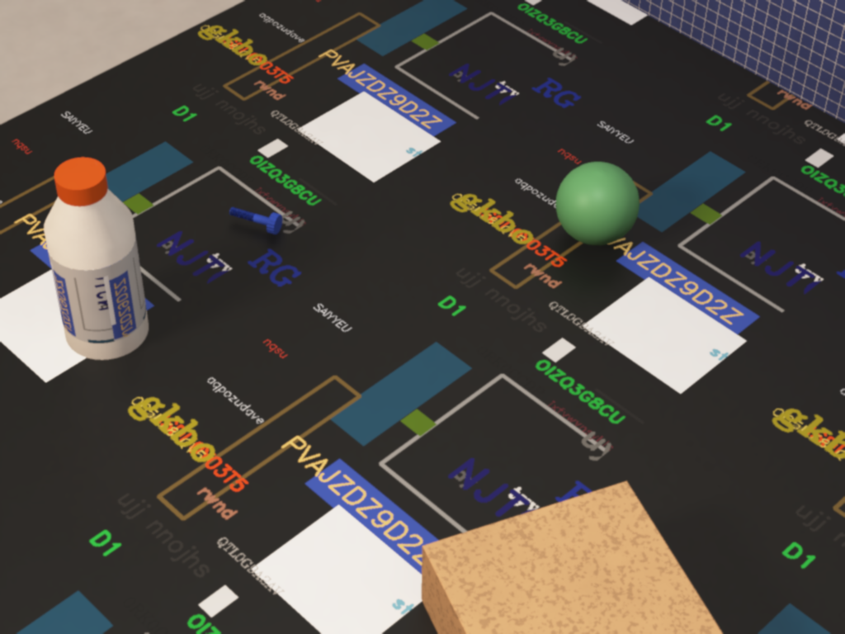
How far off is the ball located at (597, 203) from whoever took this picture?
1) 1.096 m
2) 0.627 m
1
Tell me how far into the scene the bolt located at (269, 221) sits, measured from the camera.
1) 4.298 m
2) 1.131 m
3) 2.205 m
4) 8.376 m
2
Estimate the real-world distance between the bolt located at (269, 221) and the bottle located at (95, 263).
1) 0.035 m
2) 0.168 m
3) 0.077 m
2
